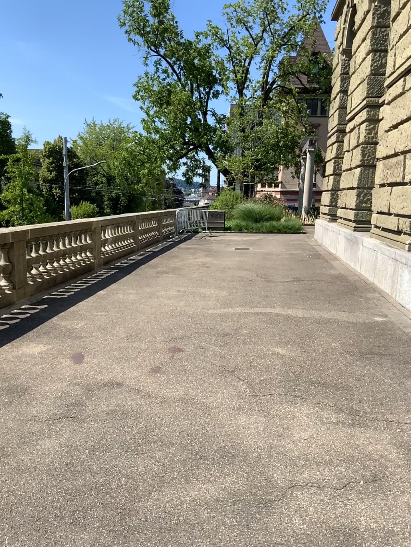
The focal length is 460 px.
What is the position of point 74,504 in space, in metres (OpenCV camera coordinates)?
(-0.65, 1.19, 2.29)

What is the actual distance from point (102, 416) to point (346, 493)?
170cm

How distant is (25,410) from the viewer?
335cm

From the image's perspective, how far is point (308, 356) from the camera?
435 centimetres

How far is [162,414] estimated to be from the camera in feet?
10.6

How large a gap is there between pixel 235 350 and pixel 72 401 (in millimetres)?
1728

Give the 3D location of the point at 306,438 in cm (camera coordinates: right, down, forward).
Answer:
(64, 108, 289)

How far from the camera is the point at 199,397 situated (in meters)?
3.50

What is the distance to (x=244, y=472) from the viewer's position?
101 inches

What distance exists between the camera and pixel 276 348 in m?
4.61

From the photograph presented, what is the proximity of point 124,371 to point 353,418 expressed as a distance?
1916mm

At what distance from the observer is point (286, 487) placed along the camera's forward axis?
2424 millimetres

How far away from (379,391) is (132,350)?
2362 mm

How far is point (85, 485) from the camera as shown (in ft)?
8.07

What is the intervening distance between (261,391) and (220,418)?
565 millimetres

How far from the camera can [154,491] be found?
2.39 m

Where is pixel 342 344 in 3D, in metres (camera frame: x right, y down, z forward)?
(1.42, 0.79, 4.69)
